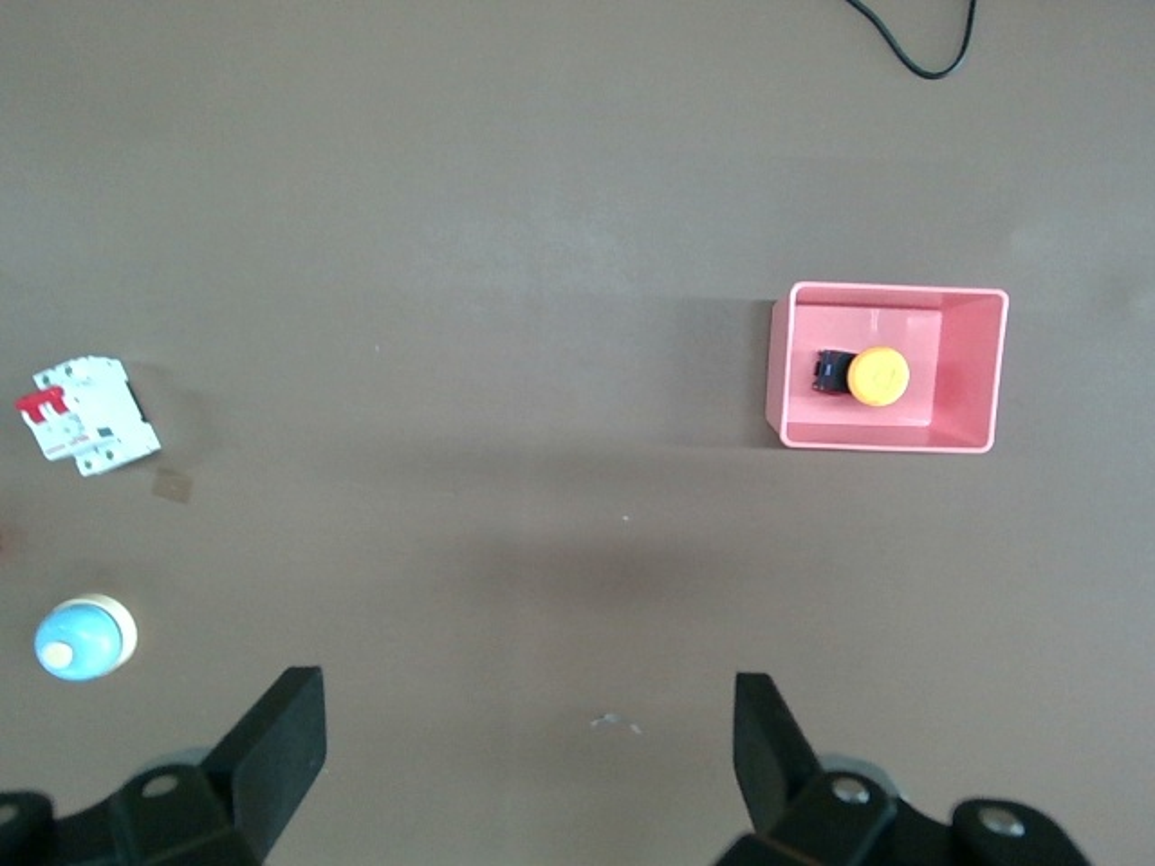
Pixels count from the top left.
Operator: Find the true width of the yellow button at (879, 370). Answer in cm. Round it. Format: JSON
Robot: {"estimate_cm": 4}
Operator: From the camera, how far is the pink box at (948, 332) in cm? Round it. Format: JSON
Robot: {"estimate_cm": 51}
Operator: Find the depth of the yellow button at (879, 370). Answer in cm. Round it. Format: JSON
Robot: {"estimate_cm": 45}
